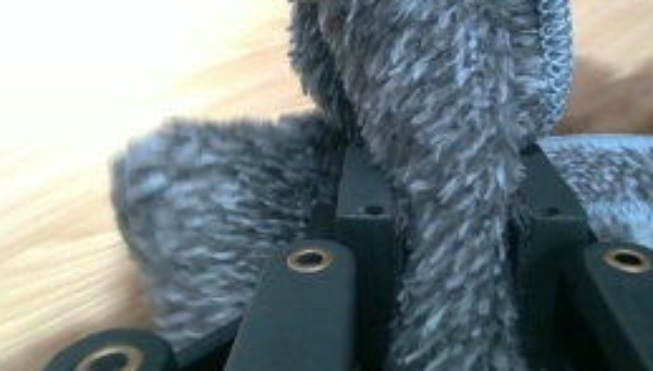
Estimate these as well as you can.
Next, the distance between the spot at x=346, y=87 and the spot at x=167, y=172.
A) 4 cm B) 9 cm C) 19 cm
A) 4 cm
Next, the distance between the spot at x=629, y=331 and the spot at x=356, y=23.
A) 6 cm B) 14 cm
A) 6 cm
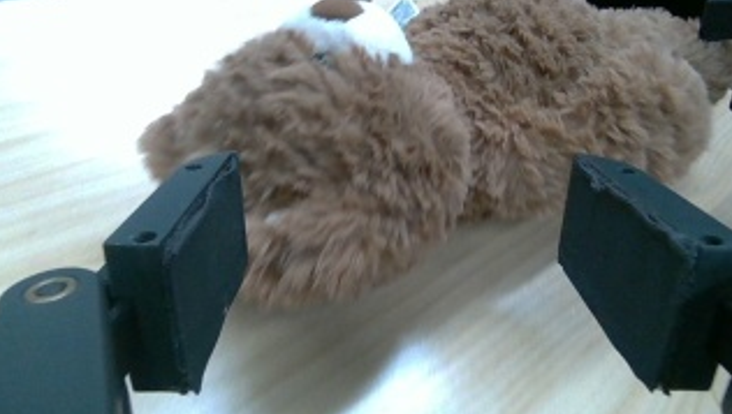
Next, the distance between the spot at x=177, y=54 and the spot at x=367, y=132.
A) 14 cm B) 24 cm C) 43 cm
B) 24 cm
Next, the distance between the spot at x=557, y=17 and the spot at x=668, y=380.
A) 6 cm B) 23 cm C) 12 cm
B) 23 cm
